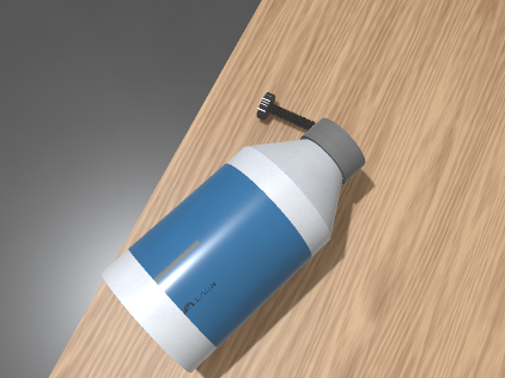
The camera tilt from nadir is 17°.
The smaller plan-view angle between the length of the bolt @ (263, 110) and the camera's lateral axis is 27°.
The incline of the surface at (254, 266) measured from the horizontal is 38°.
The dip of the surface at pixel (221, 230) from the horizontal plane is 2°.
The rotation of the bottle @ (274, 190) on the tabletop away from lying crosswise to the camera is 43°.
